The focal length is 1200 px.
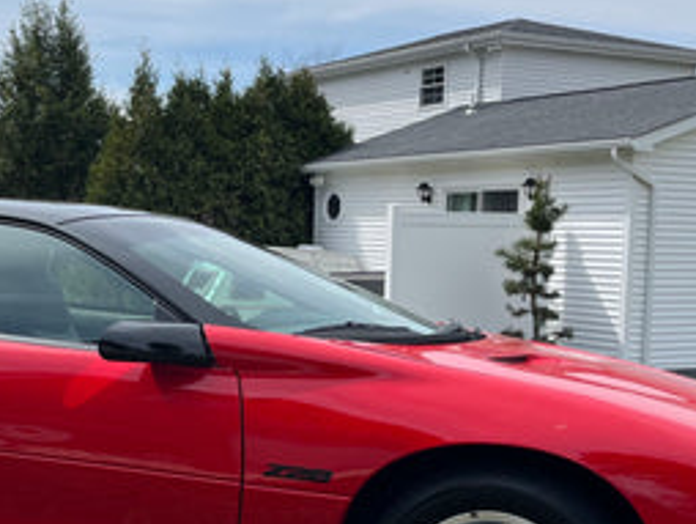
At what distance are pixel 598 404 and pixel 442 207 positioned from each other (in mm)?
15407

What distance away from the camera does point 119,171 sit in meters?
22.1

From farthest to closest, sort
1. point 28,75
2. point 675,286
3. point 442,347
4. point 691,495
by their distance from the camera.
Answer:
point 28,75 > point 675,286 > point 442,347 > point 691,495

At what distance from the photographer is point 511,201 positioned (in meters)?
17.5

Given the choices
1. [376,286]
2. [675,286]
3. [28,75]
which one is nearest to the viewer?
[675,286]

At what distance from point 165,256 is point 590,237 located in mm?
12467

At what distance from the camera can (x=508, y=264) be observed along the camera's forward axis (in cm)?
1529

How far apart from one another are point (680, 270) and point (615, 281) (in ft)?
2.84

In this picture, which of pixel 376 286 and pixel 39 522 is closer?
pixel 39 522

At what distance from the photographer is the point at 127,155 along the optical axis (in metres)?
22.0

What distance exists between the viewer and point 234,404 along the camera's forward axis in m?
3.31

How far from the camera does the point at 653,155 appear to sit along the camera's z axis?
15.2m

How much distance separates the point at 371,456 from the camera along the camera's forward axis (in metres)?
3.24

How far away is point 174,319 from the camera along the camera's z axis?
3551 millimetres

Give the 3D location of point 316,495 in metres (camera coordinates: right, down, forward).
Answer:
(-0.09, 0.64, 3.26)

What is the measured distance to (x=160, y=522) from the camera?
3332 millimetres

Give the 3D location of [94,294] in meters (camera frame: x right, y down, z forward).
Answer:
(-0.78, 0.10, 3.63)

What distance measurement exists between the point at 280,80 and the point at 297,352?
64.4 ft

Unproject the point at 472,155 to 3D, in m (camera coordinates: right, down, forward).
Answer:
(1.71, -1.48, 17.34)

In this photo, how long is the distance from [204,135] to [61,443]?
61.9 feet

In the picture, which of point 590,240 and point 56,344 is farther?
point 590,240

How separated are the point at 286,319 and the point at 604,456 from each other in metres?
1.02
